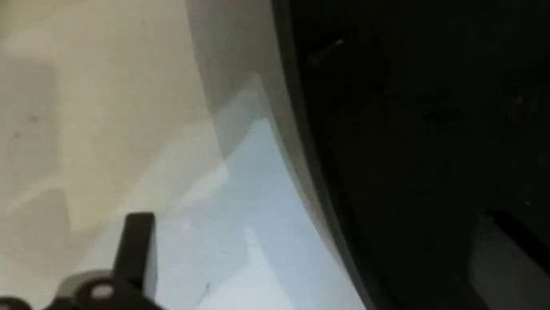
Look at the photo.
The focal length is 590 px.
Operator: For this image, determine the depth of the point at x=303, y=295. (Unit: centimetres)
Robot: That's 27.8 centimetres.
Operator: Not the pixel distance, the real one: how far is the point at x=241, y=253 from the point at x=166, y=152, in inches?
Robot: Just about 2.3 inches.
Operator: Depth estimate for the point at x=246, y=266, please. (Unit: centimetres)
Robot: I'd say 25.6 centimetres.
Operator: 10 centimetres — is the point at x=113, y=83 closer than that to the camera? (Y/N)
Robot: N
